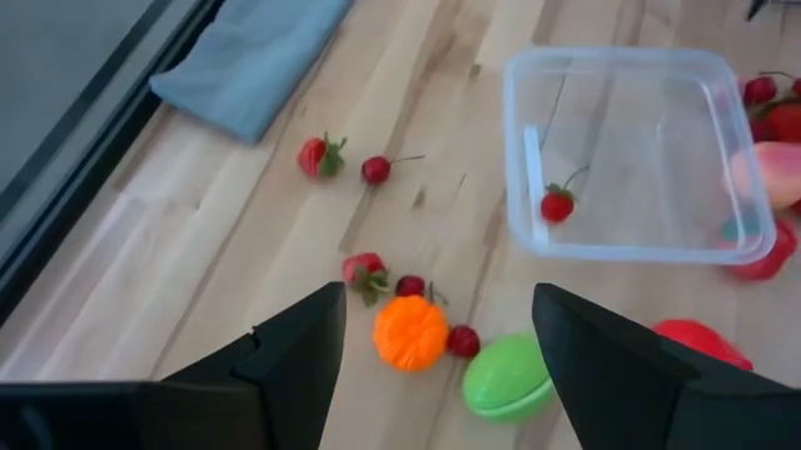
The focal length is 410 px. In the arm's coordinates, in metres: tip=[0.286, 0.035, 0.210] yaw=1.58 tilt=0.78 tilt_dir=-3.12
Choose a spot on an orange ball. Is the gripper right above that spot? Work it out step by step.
Orange ball: pixel (411, 331)
Where the gripper would land: (425, 367)
Gap right in the image: about -0.010 m
Gap up in the image: about 0.022 m
Image right, in the arm's axes = (cos(yaw), sin(yaw)) = (cos(1.58), sin(1.58)) = (-0.009, 1.000)
Image up, in the arm's axes = (-sin(yaw), cos(yaw)) = (-1.000, -0.009)
Move = gap right * image right + gap up * image up = -0.010 * (-0.009, 1.000) + 0.022 * (-1.000, -0.009) = (-0.022, -0.010) m
Goal = tip + move = (0.286, 0.035) + (-0.022, -0.010) = (0.264, 0.025) m
Distance to move = sqrt((-0.022)^2 + (-0.010)^2) = 0.024 m
Lined up (within 0.02 m)? 0.024 >= 0.02, so no
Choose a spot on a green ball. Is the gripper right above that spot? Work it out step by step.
Green ball: pixel (508, 376)
Where the gripper would land: (425, 367)
Gap right in the image: about 0.054 m
Gap up in the image: about -0.007 m
Image right, in the arm's axes = (cos(yaw), sin(yaw)) = (cos(1.58), sin(1.58)) = (-0.009, 1.000)
Image up, in the arm's axes = (-sin(yaw), cos(yaw)) = (-1.000, -0.009)
Move = gap right * image right + gap up * image up = 0.054 * (-0.009, 1.000) + (-0.007) * (-1.000, -0.009) = (0.007, 0.054) m
Goal = tip + move = (0.286, 0.035) + (0.007, 0.054) = (0.293, 0.089) m
Distance to move = sqrt(0.007^2 + 0.054^2) = 0.054 m
Lined up (within 0.02 m)? 0.054 >= 0.02, so no
